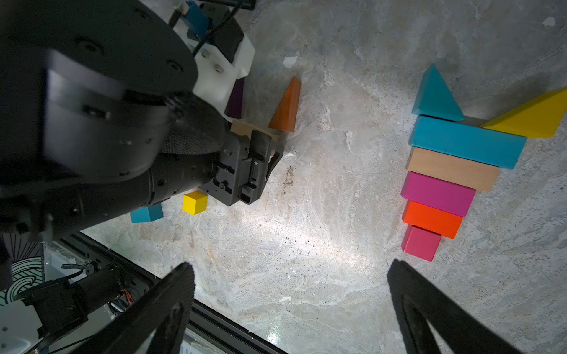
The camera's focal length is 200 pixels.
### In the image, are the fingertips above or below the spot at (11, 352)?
In the image, the fingertips are above the spot at (11, 352).

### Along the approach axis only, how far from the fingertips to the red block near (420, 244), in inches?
About 4.1 in, forward only.

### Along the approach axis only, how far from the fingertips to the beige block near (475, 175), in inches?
About 4.7 in, forward only.

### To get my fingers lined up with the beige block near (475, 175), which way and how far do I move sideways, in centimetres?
Roughly 18.7 cm right for the beige block near (475, 175).

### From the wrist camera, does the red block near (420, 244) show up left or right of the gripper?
Confirmed: right.

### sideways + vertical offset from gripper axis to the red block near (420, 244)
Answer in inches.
The sideways and vertical offset from the gripper's axis to the red block near (420, 244) is 5.7 in right and 2.9 in down.

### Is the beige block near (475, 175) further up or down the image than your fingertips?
The beige block near (475, 175) is further up in the image.

